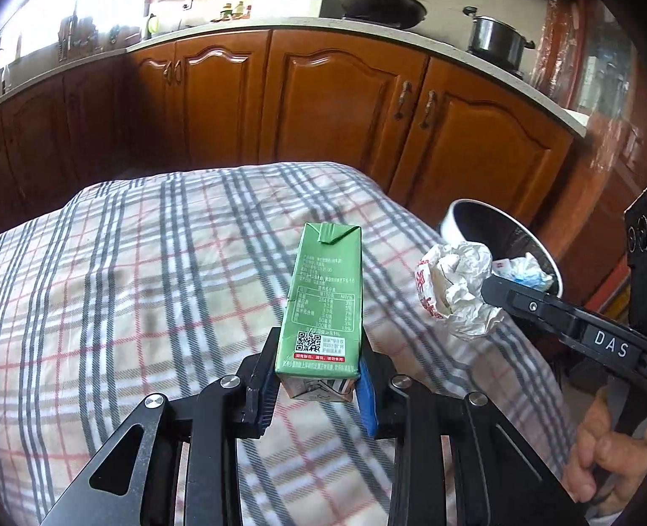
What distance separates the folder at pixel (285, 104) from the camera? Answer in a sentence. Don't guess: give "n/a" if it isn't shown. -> n/a
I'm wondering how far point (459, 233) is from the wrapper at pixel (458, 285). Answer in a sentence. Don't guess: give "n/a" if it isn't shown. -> They're about 15.0 cm apart.
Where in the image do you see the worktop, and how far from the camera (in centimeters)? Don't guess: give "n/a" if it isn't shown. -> (116, 294), 15.6 cm
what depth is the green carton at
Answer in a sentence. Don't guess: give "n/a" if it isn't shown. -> The depth is 10.7 cm.
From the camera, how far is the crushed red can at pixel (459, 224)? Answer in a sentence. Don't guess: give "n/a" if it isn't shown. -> n/a
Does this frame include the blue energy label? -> no
